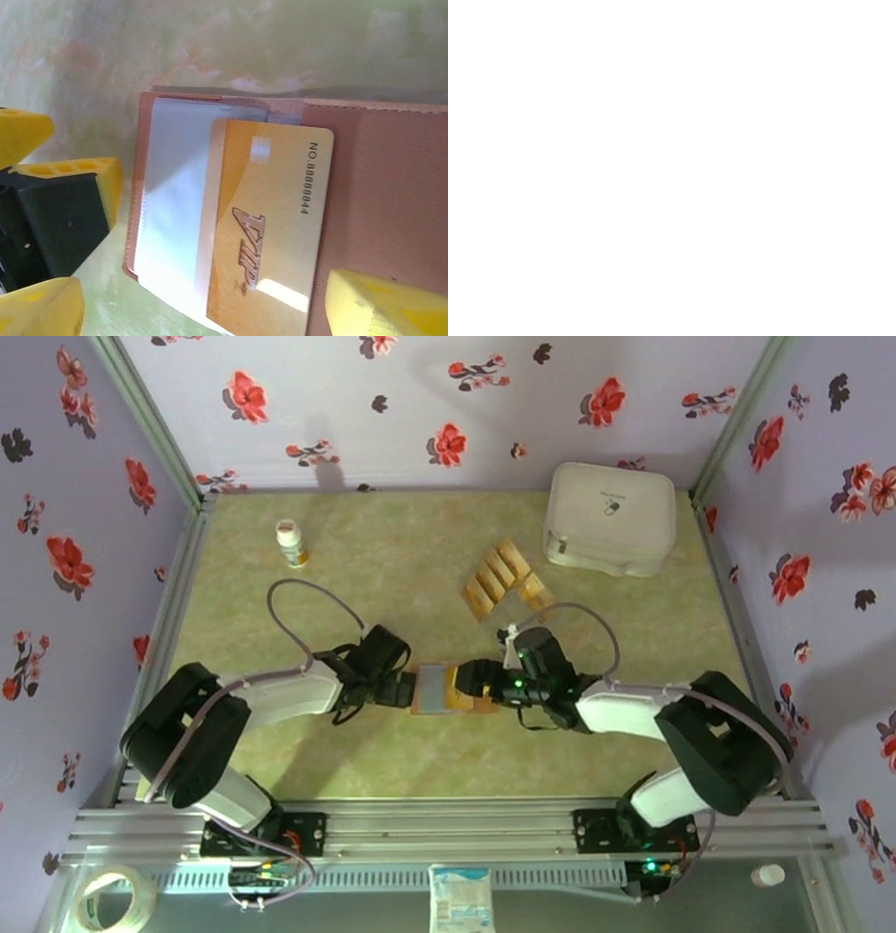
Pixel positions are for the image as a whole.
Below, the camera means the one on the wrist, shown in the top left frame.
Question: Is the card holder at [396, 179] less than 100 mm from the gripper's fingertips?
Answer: yes

